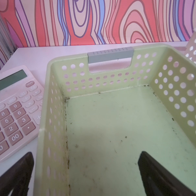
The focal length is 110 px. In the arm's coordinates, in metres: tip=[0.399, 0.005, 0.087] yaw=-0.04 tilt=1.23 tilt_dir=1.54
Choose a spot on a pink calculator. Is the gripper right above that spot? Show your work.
Pink calculator: pixel (4, 112)
Spot straight below the gripper: (86, 176)
Error right in the image: about -0.144 m
Error up in the image: about 0.087 m
Image right, in the arm's axes = (cos(yaw), sin(yaw)) = (cos(-0.04), sin(-0.04)) = (0.999, -0.040)
Image up, in the arm's axes = (-sin(yaw), cos(yaw)) = (0.040, 0.999)
Move = error right * image right + error up * image up = -0.144 * (0.999, -0.040) + 0.087 * (0.040, 0.999) = (-0.140, 0.093) m
Goal = tip + move = (0.399, 0.005) + (-0.140, 0.093) = (0.259, 0.098) m
Distance to move = sqrt((-0.140)^2 + 0.093^2) = 0.168 m
Lined up (within 0.02 m)? 0.168 >= 0.02, so no
